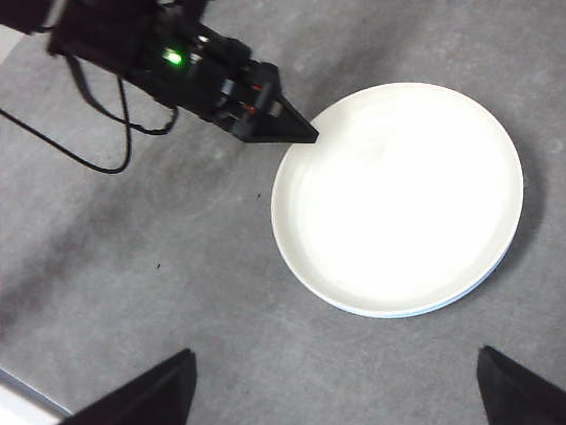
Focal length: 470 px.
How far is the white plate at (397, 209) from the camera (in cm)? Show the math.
True size ≈ 21.2 cm
Edge pixels: (317, 294), (480, 105)
Apparent size = √((480 − 317)² + (294 − 105)²) = 250 px
Depth = focal length × true size ÷ apparent size = 470 × 21.2 ÷ 250 = 39.9 cm
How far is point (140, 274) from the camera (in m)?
0.47
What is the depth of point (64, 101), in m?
0.64
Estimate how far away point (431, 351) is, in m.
0.36
